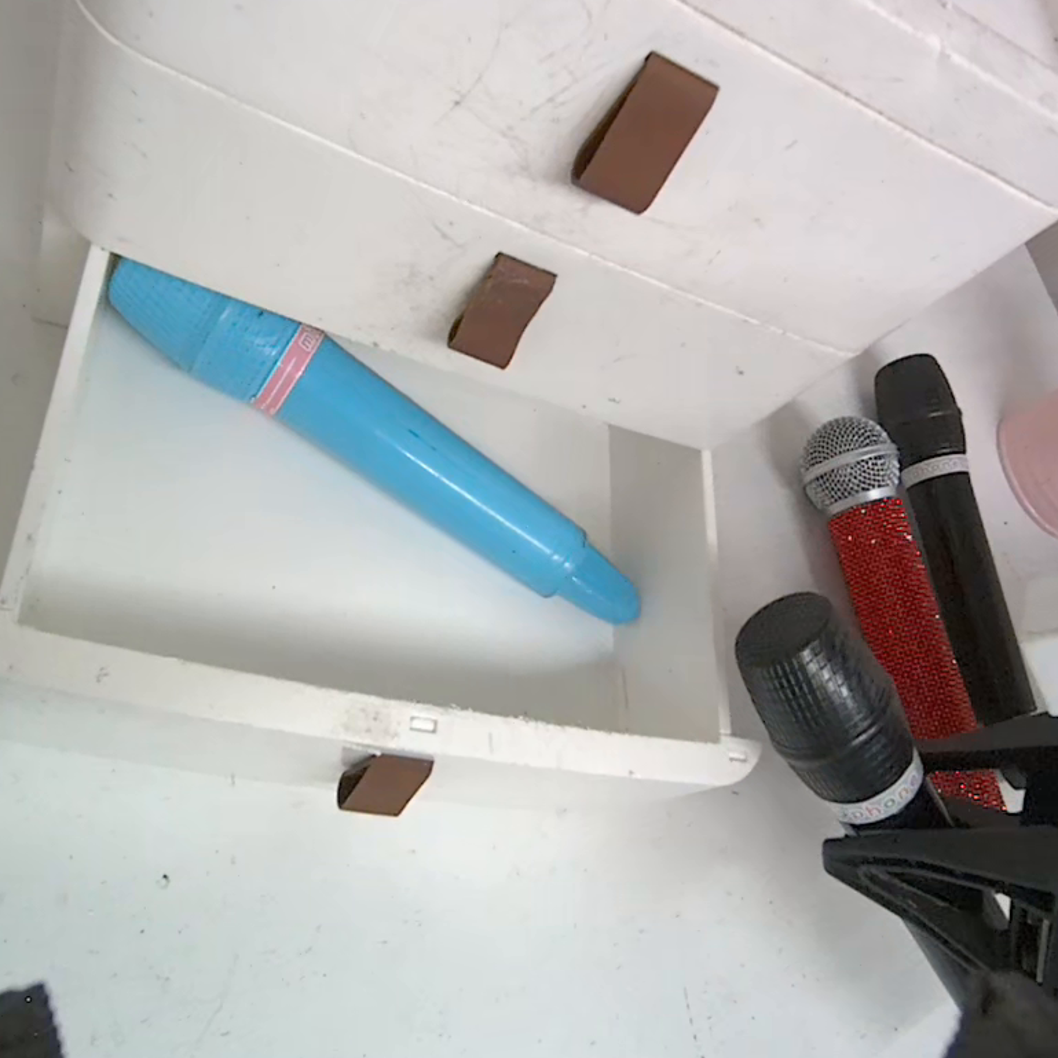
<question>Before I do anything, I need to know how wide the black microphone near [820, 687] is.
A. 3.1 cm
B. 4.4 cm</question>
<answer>B</answer>
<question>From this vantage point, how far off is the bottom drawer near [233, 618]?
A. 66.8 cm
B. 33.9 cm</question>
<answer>B</answer>
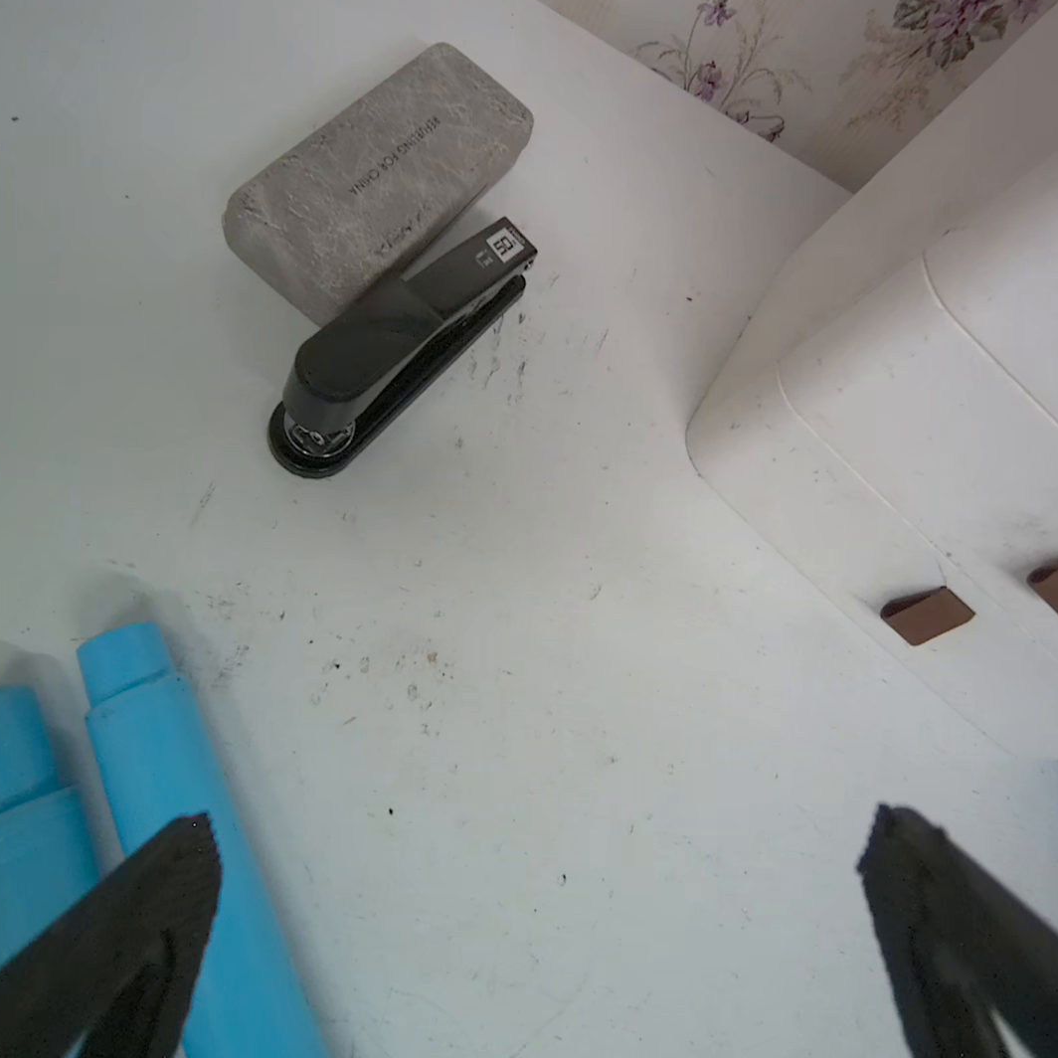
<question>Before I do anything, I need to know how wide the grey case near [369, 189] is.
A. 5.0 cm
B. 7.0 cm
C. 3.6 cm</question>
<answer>B</answer>
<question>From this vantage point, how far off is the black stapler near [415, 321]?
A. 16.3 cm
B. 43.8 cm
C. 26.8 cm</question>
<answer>C</answer>
